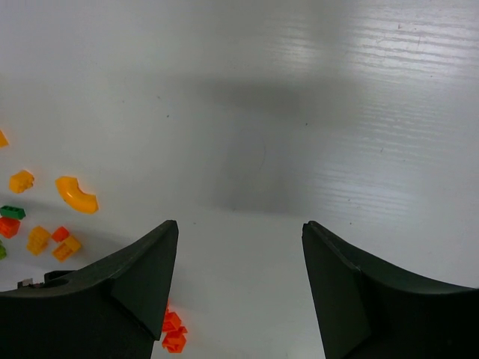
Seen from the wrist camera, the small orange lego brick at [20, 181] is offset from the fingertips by 20.5 centimeters to the left.
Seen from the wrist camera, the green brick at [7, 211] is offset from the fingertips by 24.4 centimeters to the left.
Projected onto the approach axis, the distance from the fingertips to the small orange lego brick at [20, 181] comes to 10.0 centimeters.
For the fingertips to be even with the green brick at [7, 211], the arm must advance 9.8 centimeters.
